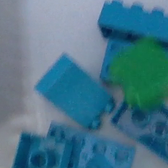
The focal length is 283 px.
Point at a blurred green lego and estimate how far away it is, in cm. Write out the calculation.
Location: (146, 73)
Endpoints: (127, 46), (161, 105)
Apparent span = √((161 − 127)² + (105 − 46)²) = 68 px
Actual span ≈ 4.7 cm
Distance = focal length × actual span / apparent span = 283 × 4.7 / 68 = 19.6 cm
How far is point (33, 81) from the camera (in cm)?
23.6
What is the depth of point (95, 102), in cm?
20.2
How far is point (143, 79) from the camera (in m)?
0.185
